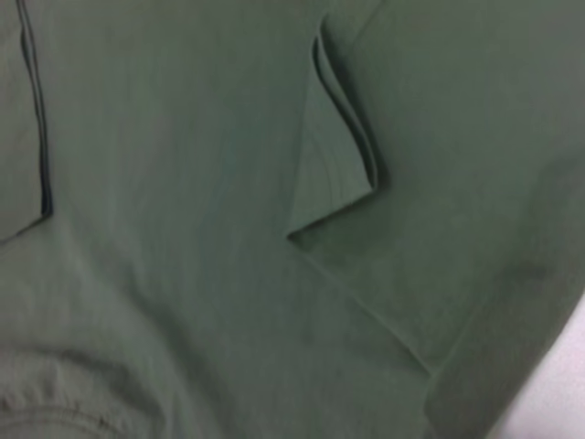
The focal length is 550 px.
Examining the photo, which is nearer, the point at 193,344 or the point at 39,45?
the point at 193,344

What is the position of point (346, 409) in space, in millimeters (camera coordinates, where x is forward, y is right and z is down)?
(225, 20, 76)

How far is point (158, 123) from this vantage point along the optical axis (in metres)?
0.301

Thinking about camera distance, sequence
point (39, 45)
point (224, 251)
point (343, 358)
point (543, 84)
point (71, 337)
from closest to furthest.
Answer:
point (543, 84) → point (343, 358) → point (224, 251) → point (71, 337) → point (39, 45)

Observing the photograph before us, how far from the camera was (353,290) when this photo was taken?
0.228 m

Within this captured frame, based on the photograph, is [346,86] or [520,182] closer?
[520,182]

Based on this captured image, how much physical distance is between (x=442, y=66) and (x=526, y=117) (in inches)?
1.57

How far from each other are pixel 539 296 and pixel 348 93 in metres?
0.113

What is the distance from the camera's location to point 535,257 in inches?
7.62

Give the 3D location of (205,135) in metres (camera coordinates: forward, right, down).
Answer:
(0.282, -0.047, -0.043)

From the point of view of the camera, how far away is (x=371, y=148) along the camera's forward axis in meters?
0.231

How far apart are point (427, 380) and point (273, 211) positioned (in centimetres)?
9.8

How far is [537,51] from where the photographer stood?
0.659 ft

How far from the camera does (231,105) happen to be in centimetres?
27.5

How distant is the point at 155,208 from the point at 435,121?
0.502 feet

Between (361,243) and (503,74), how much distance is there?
0.083 m

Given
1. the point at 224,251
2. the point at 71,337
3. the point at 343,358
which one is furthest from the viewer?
the point at 71,337

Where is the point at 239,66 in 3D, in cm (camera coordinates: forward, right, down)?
(27.6, -2.9, -7.7)

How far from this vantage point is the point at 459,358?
0.667ft

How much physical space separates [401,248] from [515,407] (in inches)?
2.70

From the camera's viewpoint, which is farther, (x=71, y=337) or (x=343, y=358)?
(x=71, y=337)

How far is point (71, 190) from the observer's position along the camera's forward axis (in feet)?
1.085

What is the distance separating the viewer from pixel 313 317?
23.7 cm
